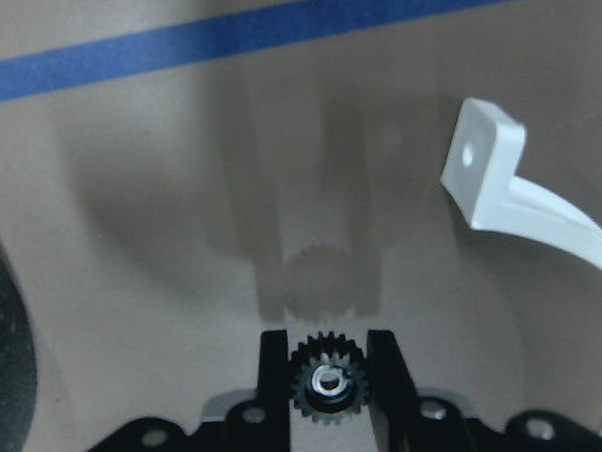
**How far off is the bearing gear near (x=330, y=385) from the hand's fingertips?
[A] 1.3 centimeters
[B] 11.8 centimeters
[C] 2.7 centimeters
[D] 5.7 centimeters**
[A]

